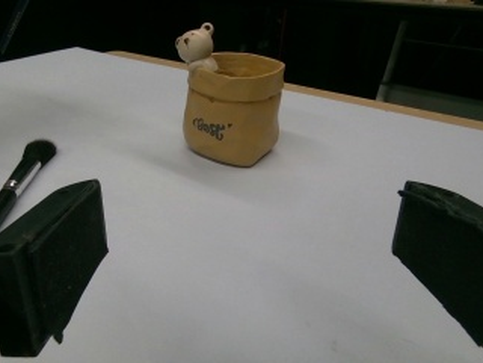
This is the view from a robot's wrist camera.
> What depth does the camera see the makeup brush located at 2,200 at in millimetres? No need to be exact.
About 221 mm
> Does the pot located at 233,120 measure less than 50 mm from side to side?
Nope
> Estimate how far from the lens the pot located at 233,120 is. Use millimetres. No need to be exact.
About 257 mm
